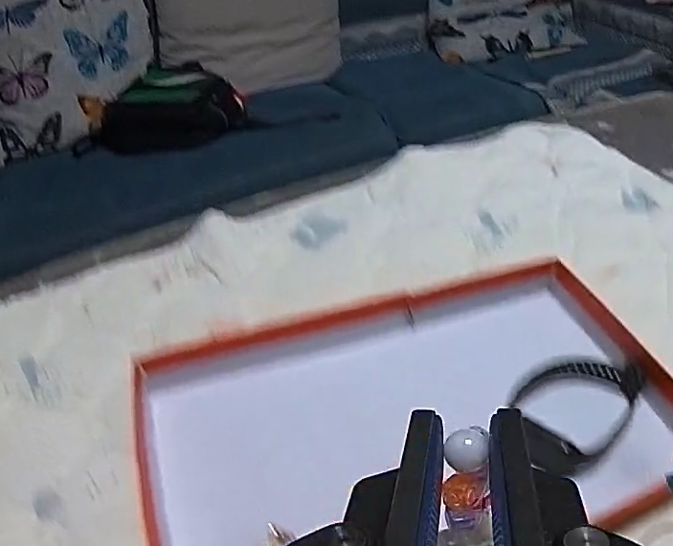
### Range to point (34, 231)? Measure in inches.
around 47.7 inches

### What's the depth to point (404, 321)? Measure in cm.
around 38.9 centimetres

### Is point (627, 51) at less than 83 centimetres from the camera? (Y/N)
N

